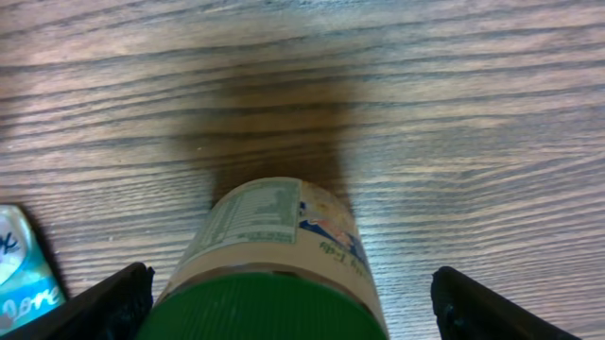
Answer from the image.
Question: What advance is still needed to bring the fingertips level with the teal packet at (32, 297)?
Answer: 2.3 centimeters

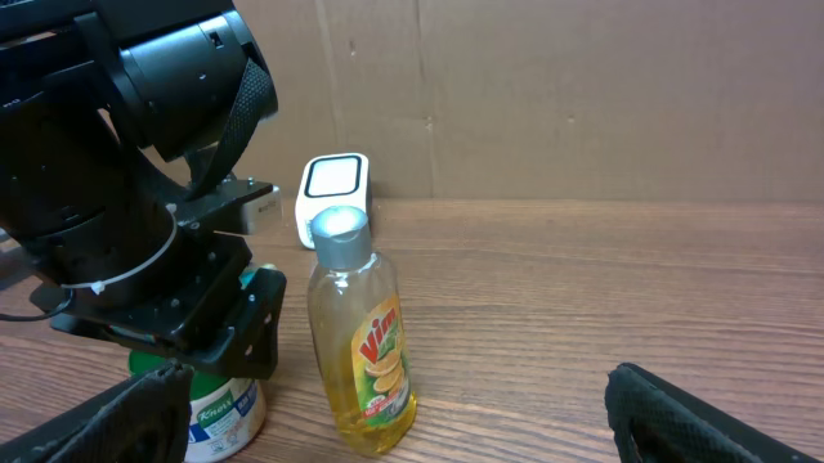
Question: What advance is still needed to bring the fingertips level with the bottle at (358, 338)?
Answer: 11.1 centimeters

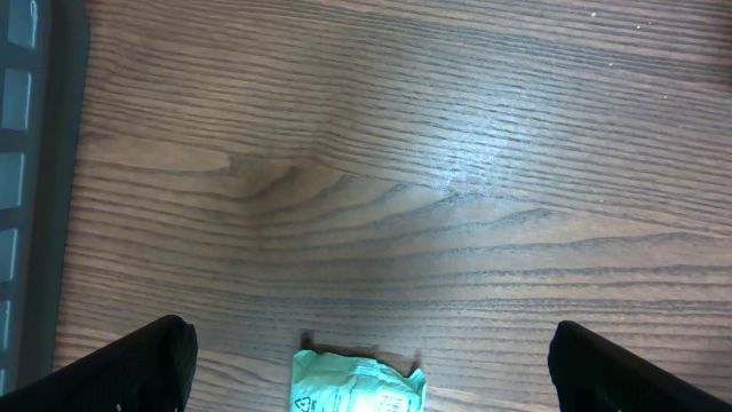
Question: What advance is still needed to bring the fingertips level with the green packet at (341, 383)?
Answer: 7.3 centimeters

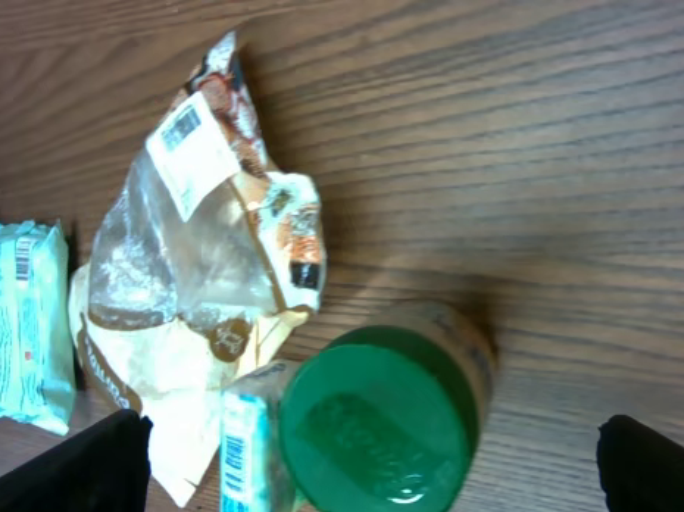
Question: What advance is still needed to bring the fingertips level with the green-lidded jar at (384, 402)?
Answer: 4.6 centimeters

